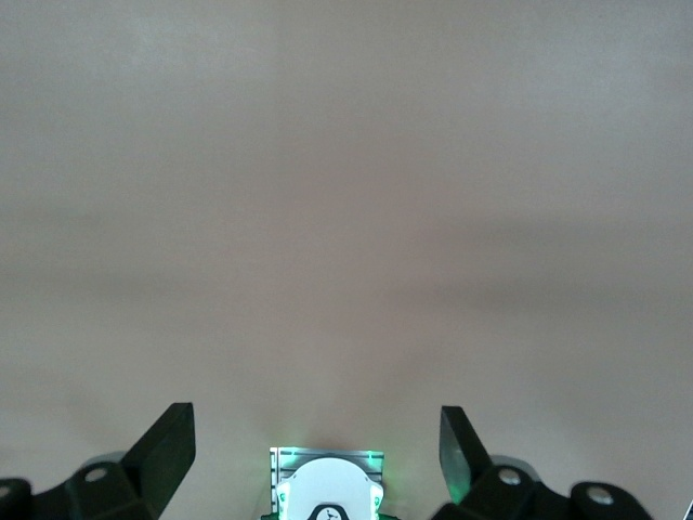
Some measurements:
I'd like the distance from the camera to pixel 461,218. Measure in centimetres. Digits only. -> 58.3
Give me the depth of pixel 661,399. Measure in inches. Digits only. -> 27.0
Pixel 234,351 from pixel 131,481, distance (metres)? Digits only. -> 0.562
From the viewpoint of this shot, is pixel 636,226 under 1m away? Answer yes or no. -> yes
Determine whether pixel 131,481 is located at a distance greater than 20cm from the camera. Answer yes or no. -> no
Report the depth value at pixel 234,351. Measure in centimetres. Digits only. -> 65.4
